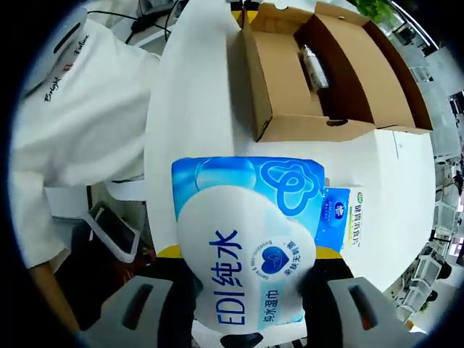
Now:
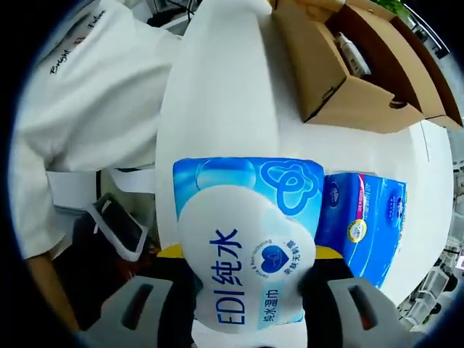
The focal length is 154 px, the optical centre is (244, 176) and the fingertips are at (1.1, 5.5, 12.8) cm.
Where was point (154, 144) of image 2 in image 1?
[141, 158]
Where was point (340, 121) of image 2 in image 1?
[287, 139]
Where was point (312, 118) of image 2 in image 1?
[260, 139]
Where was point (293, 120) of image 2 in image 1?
[249, 138]
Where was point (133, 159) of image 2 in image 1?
[124, 172]
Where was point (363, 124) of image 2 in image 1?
[312, 138]
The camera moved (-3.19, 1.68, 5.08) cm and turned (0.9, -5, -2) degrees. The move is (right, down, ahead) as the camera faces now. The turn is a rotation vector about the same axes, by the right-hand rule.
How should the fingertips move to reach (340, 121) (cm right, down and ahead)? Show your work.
Match in image 1: (287, 139)
Lens distortion: too large to triangulate
Estimated depth: about 14.3 cm
Right of the camera: about 11.1 cm
Down from the camera: about -6.3 cm
From the fingertips = (right, down, depth) - fingertips = (11.1, -6.3, 14.3) - (1.1, 5.5, 12.8) = (10.0, -11.8, 1.5) cm
Would closing now pinch that exact spot? no
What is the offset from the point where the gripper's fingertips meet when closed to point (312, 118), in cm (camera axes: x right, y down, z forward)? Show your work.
Match in image 1: (260, 139)
Lens distortion: too large to triangulate
Estimated depth: about 14.3 cm
Right of the camera: about 7.3 cm
Down from the camera: about -6.2 cm
From the fingertips = (right, down, depth) - fingertips = (7.3, -6.2, 14.3) - (1.1, 5.5, 12.8) = (6.2, -11.7, 1.5) cm
Would closing now pinch that exact spot? no
